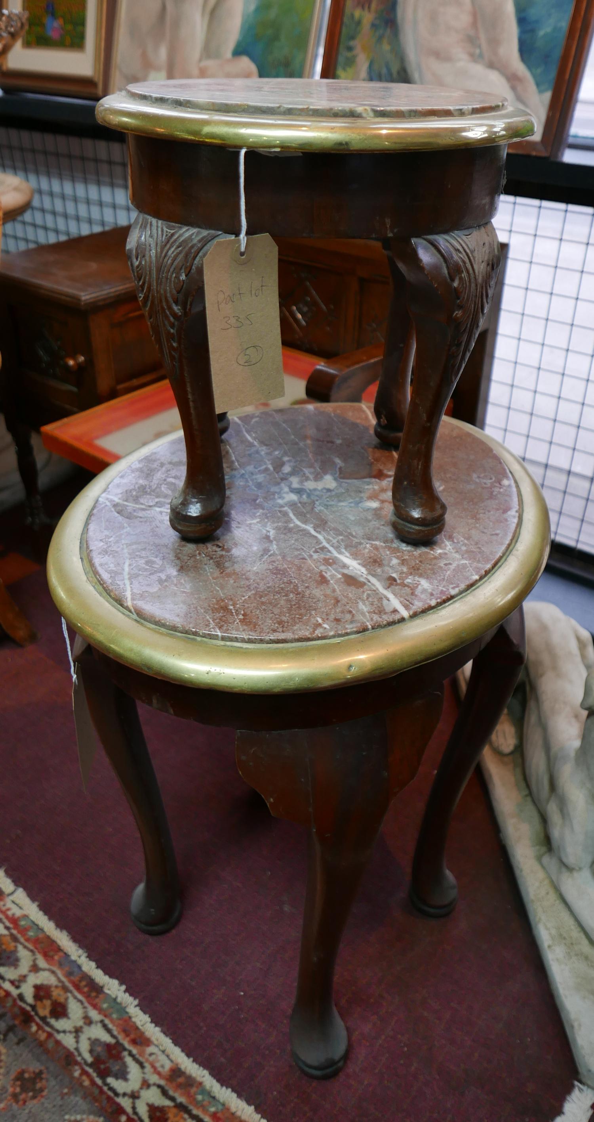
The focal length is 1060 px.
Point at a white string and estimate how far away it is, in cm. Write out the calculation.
Position in the image: (242, 201)
Edges: (241, 148), (242, 256)
Span in the image = √((242 - 241)² + (256 - 148)²) = 108 px
Real span ≈ 7.7 cm
Distance = focal length × real span / span in the image = 1060 × 7.7 / 108 = 75.6 cm
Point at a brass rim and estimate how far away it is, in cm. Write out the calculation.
Position in the image: (293, 655)
Edges: (71, 622), (524, 598)
Span in the image = √((524 - 71)² + (622 - 598)²) = 454 px
Real span ≈ 35.0 cm
Distance = focal length × real span / span in the image = 1060 × 35.0 / 454 = 81.7 cm
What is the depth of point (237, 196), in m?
0.743
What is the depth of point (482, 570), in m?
0.874
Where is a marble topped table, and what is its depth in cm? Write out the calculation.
Position in the image: (320, 193)
Edges: (232, 82), (444, 523)
Span in the image = √((444 - 232)² + (523 - 82)²) = 489 px
Real span ≈ 35.3 cm
Distance = focal length × real span / span in the image = 1060 × 35.3 / 489 = 76.5 cm
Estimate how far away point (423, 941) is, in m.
1.196
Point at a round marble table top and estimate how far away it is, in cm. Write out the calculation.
Position in the image: (315, 112)
Edges: (100, 105), (530, 123)
Span in the image = √((530 - 100)² + (123 - 105)²) = 430 px
Real span ≈ 29.3 cm
Distance = focal length × real span / span in the image = 1060 × 29.3 / 430 = 72.2 cm
